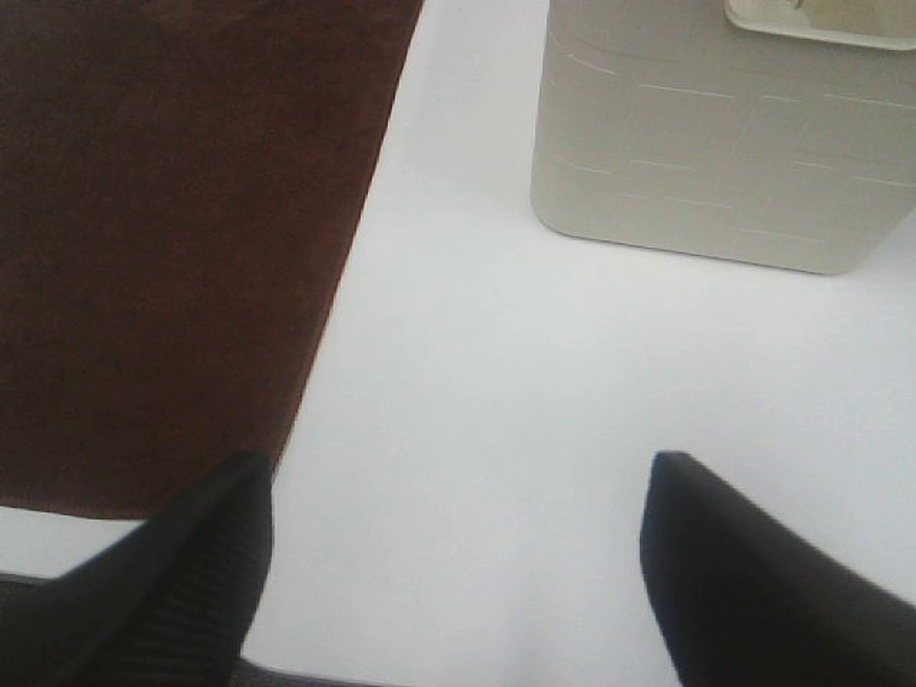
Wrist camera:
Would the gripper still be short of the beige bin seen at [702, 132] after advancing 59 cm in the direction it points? nope
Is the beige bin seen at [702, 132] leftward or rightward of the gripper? right
